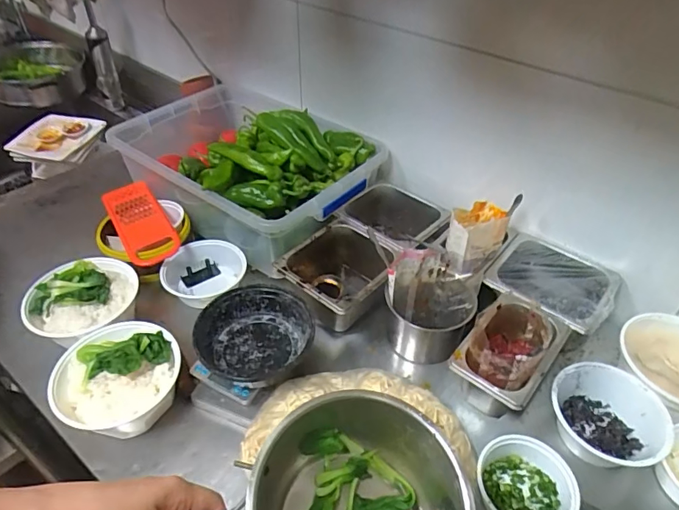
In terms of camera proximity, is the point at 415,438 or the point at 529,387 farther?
the point at 529,387

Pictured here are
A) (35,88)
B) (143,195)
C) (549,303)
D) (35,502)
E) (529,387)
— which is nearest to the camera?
(35,502)

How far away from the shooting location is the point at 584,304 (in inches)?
28.19

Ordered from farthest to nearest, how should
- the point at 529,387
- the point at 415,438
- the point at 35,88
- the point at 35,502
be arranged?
the point at 35,88 > the point at 529,387 > the point at 415,438 > the point at 35,502

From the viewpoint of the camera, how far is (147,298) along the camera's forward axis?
2.894 feet

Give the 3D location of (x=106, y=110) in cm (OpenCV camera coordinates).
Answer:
(-78.9, -49.0, 160.6)

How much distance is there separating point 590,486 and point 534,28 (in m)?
0.846

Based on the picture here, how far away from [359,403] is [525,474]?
0.316 m

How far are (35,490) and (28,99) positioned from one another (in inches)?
64.39

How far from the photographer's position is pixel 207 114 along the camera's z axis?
4.071 feet

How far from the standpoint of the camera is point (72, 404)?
0.649m

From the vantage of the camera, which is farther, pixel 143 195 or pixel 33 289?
pixel 143 195

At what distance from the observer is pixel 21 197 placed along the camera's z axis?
1111mm

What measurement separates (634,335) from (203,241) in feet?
2.486

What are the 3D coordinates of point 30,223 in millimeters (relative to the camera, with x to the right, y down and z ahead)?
(-702, -71, 1078)

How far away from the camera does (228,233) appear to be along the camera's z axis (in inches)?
35.40

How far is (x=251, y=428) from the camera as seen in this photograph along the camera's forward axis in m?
0.642

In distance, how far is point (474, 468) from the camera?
0.594m

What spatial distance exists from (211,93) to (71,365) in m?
0.794

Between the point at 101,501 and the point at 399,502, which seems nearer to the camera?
the point at 101,501

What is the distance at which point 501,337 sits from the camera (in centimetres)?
72.9

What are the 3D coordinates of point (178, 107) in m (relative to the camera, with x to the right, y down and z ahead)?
(-0.399, -0.364, 1.174)

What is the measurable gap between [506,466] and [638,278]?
40.5 centimetres
